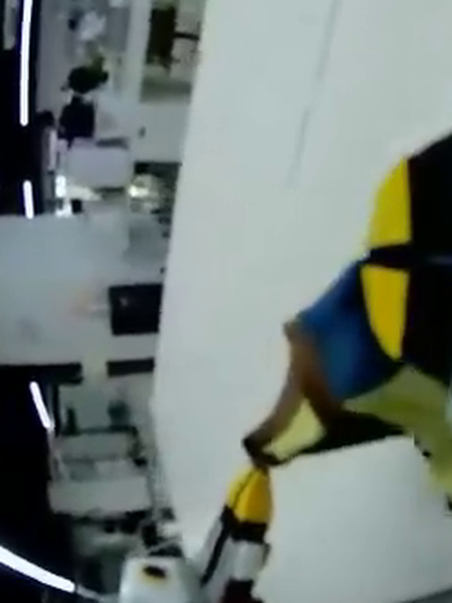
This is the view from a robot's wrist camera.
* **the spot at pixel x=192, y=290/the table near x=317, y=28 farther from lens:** the spot at pixel x=192, y=290
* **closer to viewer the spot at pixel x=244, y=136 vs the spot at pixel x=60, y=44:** the spot at pixel x=244, y=136
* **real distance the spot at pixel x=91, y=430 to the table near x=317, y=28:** 6.36 m
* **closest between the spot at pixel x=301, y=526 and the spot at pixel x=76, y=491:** the spot at pixel x=301, y=526
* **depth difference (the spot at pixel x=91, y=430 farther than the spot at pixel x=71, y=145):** 3.44 m
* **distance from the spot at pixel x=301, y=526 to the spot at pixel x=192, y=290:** 0.73 m
